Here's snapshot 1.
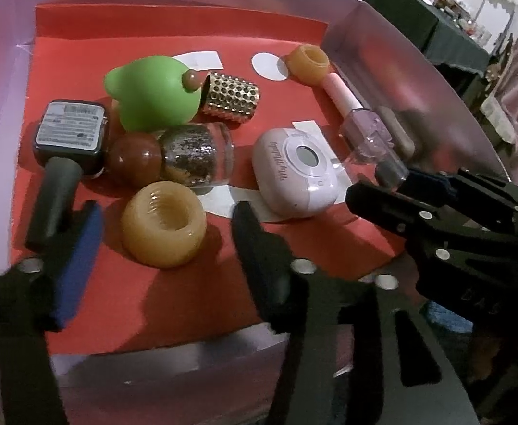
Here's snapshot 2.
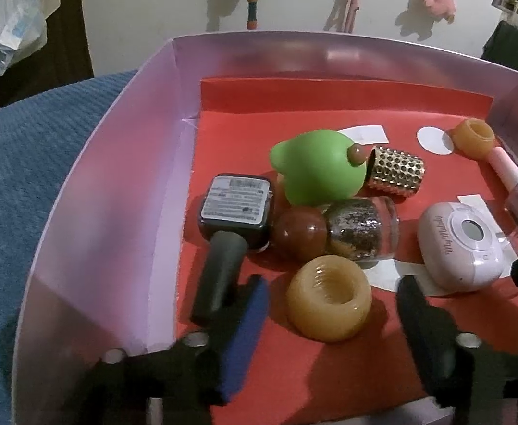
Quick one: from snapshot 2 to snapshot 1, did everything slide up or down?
up
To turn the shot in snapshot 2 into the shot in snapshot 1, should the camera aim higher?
no
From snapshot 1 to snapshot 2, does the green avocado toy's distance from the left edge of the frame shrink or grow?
grow
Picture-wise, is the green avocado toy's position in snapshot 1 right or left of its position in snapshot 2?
left
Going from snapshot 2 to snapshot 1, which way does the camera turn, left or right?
right
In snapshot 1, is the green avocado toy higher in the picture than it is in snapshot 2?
yes
